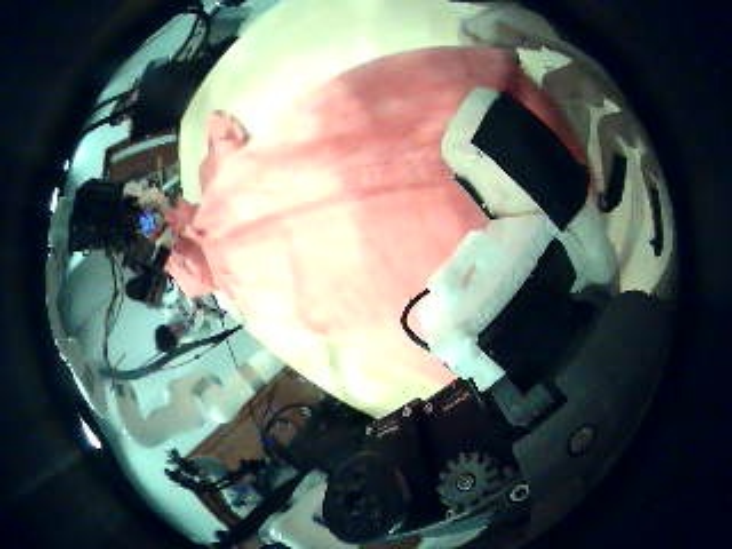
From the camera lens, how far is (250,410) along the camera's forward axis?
1.111 meters

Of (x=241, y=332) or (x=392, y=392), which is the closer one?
(x=392, y=392)

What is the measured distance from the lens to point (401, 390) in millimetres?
207

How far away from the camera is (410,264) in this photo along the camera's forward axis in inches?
4.99

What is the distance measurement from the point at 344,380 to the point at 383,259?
0.259m

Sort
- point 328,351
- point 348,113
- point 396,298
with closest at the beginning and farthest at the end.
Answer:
1. point 348,113
2. point 396,298
3. point 328,351

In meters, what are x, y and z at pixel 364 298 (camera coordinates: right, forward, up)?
(0.004, 0.165, -0.028)

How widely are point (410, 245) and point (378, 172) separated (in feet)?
0.185

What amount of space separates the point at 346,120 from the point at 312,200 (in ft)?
0.237

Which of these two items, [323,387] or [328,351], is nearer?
[328,351]

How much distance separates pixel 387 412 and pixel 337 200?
1.190 ft

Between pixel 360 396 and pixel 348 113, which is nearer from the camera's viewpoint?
pixel 348 113

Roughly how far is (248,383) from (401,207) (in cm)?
57.5

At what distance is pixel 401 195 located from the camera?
109 mm

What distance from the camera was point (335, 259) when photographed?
161 mm

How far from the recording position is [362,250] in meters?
0.142

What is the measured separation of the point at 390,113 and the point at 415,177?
0.047 metres

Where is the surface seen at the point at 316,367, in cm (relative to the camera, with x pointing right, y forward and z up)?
(-8.8, 31.3, -19.6)

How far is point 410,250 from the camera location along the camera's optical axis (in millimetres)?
122

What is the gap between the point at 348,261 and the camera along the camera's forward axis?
0.154m

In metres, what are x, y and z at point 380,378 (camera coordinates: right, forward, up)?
(0.029, 0.217, -0.153)

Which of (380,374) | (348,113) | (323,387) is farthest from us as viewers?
(323,387)

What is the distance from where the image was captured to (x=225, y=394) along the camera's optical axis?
0.323 metres
